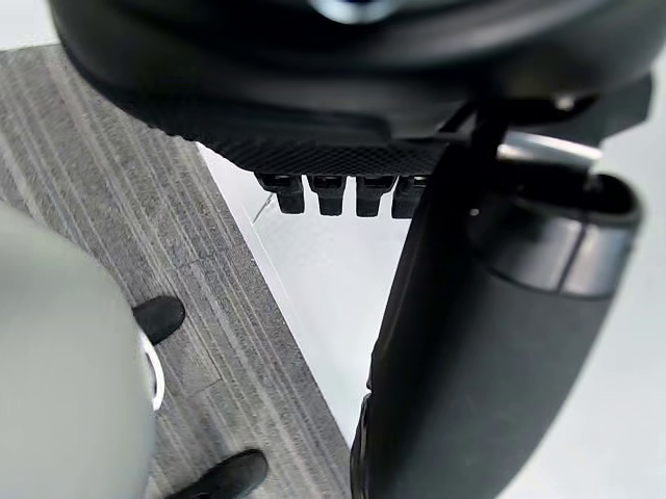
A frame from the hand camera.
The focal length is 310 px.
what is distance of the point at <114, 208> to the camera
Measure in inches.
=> approx. 20.9in
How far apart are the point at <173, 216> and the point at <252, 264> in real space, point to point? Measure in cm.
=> approx. 16.4cm
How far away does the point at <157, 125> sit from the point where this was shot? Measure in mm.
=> approx. 55mm
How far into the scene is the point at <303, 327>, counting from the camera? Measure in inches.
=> approx. 21.8in
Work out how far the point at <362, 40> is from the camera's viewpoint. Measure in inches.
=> approx. 1.4in
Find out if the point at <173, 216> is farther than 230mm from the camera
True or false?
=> true
